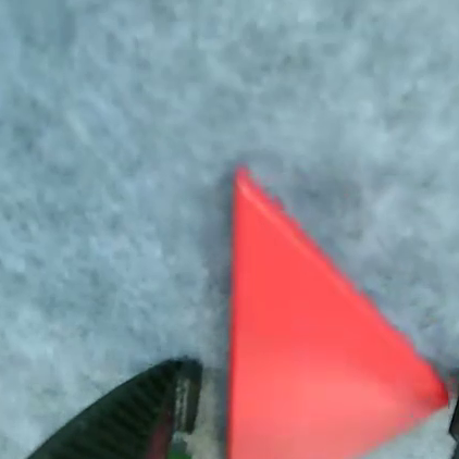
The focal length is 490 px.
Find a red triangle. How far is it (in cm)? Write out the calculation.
Pixel: (329, 383)
Edge pixels: (230, 345), (412, 350)
Apparent size = √((412 - 230)² + (350 - 345)²) = 182 px
Physical size ≈ 3.9 cm
Distance from the camera = focal length · physical size / apparent size = 490 · 3.9 / 182 = 10.5 cm
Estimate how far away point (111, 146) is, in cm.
9.2
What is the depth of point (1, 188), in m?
0.097
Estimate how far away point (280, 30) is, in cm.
8.1
